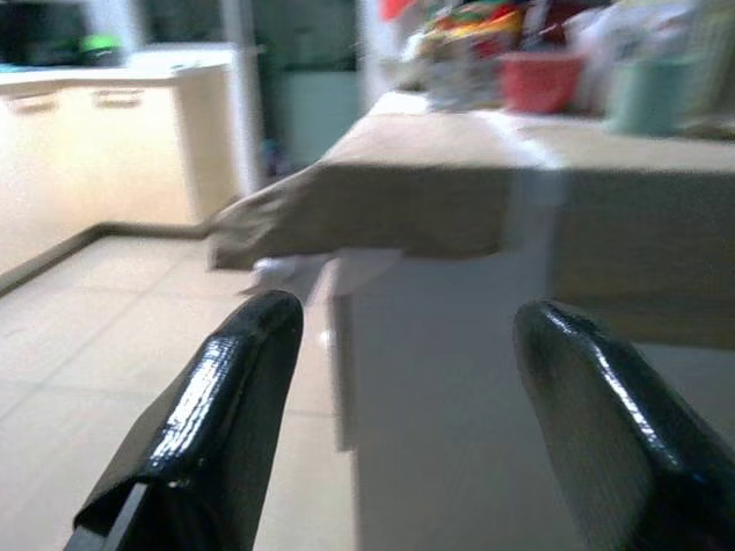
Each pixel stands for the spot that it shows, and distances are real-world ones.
Please estimate how far point (517, 187) lies from point (470, 217). Answer in a sentence.
My estimate is 4.9 cm.
Please estimate how far point (241, 418) lies from point (478, 130). Answer in a sentence.
My estimate is 55.8 cm.
Please estimate how far point (579, 140) lies from point (510, 186). Answer in a sentence.
My estimate is 14.9 cm.
Tell me if point (484, 171) is nearer to the camera than 50 cm. (yes/no)
Yes.
